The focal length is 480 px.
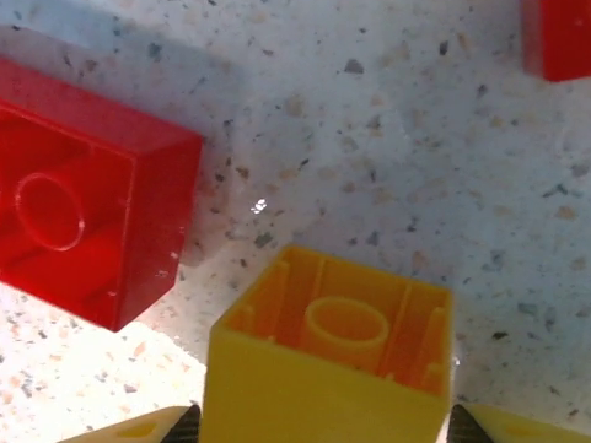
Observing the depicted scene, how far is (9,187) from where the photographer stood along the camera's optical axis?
0.080 meters

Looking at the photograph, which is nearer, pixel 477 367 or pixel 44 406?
pixel 477 367

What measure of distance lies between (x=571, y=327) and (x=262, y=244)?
57 mm

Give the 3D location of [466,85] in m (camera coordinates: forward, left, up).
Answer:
(0.073, -0.026, 0.021)

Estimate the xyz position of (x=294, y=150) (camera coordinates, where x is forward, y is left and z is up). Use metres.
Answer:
(0.084, 0.000, 0.012)

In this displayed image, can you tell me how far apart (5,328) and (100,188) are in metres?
0.070

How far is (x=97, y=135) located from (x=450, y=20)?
0.175ft

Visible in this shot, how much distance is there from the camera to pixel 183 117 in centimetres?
8.9

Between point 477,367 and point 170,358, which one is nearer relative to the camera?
point 477,367

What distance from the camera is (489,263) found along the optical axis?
0.261 feet

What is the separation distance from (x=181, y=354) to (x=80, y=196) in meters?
0.047

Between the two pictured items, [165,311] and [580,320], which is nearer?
[580,320]

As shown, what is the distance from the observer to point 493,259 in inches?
3.12

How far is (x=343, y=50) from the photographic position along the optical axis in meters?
0.077

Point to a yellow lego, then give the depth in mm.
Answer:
(329, 432), 62 mm

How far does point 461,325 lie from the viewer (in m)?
0.085

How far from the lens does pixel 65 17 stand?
3.53 inches

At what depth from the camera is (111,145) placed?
6.9 cm
